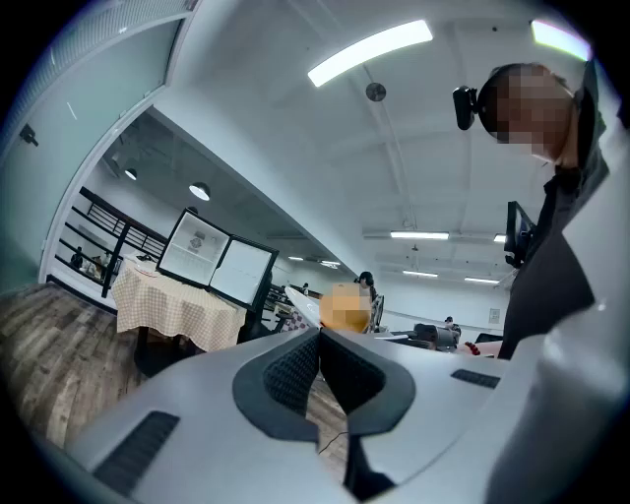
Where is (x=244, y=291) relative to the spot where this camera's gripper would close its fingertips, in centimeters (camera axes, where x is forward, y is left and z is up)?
(86.6, 52.6, -21.9)

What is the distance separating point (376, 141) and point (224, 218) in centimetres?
451.6

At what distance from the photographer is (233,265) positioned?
1031 mm

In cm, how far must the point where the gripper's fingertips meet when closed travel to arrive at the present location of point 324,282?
572.2

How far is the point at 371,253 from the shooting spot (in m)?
5.654

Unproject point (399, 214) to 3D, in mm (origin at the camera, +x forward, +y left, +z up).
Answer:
(3674, -2210, 1075)

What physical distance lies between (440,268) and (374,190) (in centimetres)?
430.7

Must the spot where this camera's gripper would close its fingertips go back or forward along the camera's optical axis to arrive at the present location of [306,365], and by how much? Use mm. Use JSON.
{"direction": "back", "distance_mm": 25}

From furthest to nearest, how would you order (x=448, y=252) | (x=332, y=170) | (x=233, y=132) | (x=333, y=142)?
(x=448, y=252)
(x=332, y=170)
(x=333, y=142)
(x=233, y=132)

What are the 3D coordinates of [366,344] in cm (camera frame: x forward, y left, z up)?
(8.0, -3.0, -5.5)

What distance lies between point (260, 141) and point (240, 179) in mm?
751

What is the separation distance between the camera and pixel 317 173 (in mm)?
3018

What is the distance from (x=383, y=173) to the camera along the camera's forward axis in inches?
111.96

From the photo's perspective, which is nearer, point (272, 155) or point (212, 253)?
point (212, 253)

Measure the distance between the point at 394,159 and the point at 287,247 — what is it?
4.690m

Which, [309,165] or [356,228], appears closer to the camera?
[309,165]

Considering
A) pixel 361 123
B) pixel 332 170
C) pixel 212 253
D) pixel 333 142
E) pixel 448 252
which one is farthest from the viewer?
pixel 448 252

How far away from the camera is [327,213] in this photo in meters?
3.444

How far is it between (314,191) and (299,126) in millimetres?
1378

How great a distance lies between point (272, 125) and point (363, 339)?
311.3 cm

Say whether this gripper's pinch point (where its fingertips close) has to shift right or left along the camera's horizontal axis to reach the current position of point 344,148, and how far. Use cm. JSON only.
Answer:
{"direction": "right", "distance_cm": 52.4}

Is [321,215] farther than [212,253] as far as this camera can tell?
Yes

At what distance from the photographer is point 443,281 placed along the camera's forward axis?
17.016 feet

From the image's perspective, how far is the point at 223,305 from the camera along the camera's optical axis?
876 millimetres

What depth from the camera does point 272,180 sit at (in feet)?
7.405

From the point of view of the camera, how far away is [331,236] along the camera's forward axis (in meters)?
3.629

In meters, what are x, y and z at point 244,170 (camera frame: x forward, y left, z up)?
(1.868, 1.060, 1.205)
